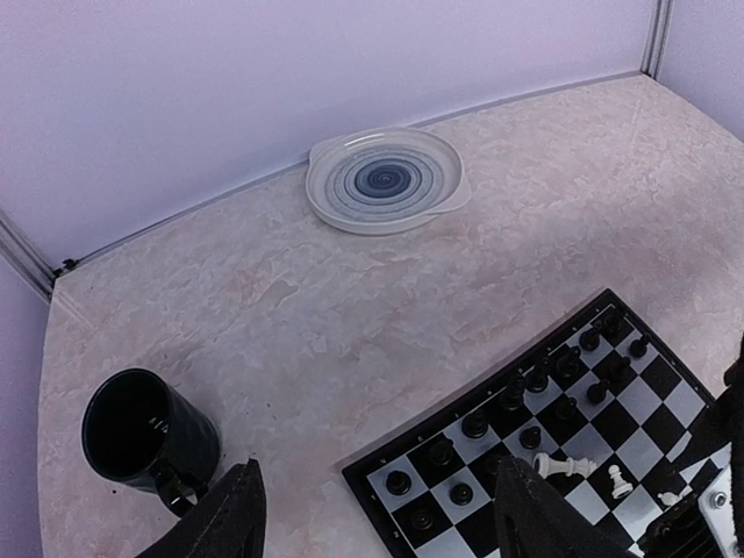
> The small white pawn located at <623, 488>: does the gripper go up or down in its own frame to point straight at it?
Down
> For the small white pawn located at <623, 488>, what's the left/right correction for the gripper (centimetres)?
17.1 cm right
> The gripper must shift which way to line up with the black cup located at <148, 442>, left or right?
Left
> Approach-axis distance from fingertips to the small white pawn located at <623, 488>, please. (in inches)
2.8 in
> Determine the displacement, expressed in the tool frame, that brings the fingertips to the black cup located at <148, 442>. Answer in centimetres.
19.7 cm left, 17.3 cm down, 14.8 cm forward
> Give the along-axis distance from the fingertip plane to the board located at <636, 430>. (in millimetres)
115 mm
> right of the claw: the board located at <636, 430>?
Yep
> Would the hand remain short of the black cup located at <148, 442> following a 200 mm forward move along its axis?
Nope
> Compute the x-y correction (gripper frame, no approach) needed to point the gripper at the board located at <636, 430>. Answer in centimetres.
20.0 cm right, 12.9 cm down
